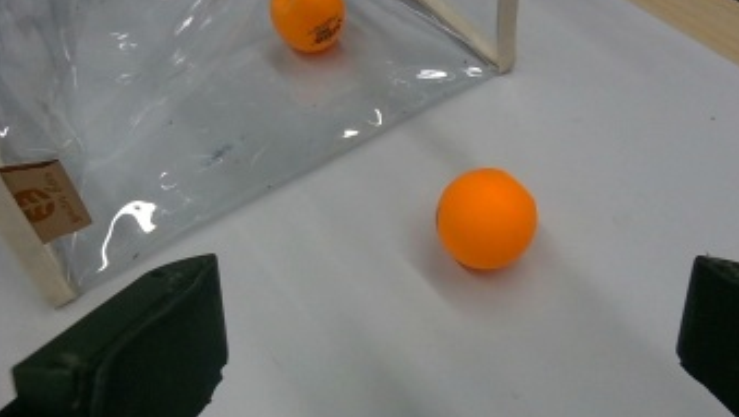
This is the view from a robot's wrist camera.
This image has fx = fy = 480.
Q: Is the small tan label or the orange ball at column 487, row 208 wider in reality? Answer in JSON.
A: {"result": "orange ball"}
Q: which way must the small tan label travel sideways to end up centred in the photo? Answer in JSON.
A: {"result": "right"}
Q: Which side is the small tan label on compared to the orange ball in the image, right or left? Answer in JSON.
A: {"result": "left"}
